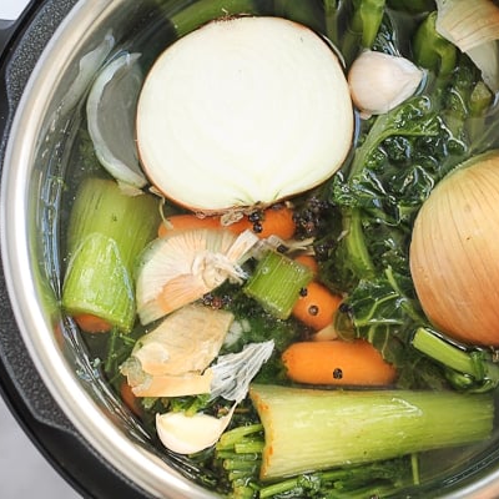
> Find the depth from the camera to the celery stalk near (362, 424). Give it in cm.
53.8 centimetres
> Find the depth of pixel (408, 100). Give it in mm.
548 millimetres
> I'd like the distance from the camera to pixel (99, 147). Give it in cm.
55.2 centimetres
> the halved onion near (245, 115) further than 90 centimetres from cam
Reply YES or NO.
NO
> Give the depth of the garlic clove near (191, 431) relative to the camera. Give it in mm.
534 millimetres
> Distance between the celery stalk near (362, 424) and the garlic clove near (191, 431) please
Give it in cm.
6.6 centimetres
